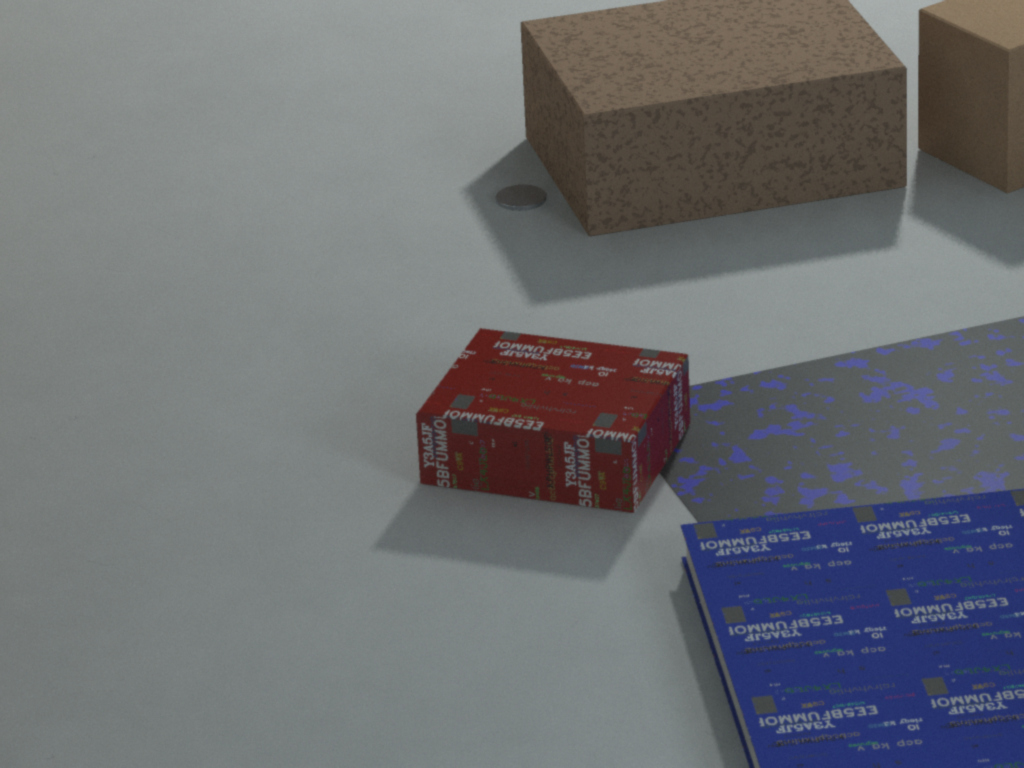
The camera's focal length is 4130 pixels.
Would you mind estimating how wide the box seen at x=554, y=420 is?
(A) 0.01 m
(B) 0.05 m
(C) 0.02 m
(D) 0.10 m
(D) 0.10 m
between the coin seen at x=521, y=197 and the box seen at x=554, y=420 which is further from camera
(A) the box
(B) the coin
(B) the coin
